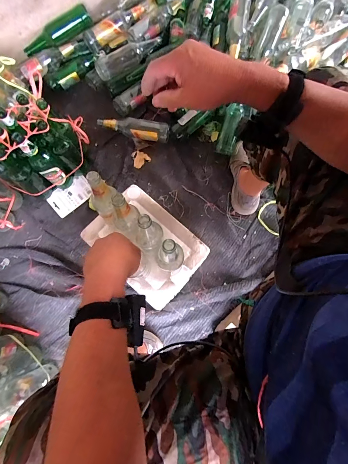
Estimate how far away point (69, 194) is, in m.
0.913
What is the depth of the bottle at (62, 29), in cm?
92.2
